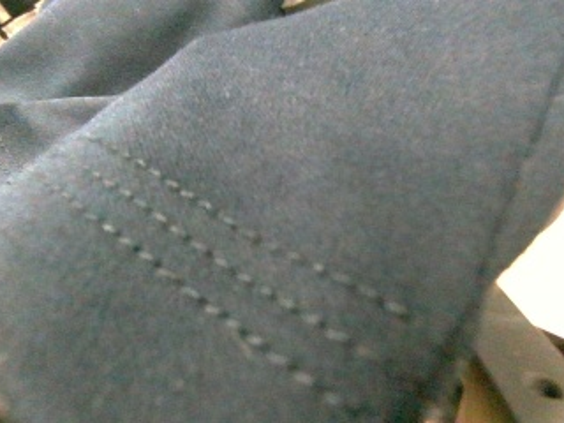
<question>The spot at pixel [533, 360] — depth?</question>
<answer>6.2 centimetres.</answer>
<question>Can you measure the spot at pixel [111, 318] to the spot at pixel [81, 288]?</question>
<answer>0.7 centimetres.</answer>
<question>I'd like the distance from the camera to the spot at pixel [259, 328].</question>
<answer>5.8 centimetres.</answer>
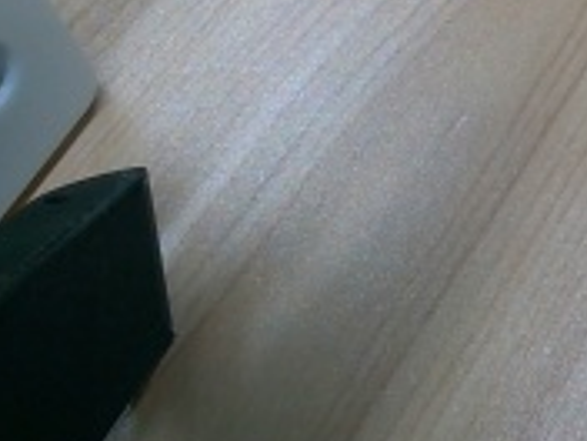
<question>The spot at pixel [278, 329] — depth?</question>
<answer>10.0 centimetres.</answer>
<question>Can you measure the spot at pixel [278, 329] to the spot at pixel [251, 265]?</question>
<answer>1.0 centimetres.</answer>
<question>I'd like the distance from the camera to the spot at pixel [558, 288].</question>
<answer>9.4 centimetres.</answer>
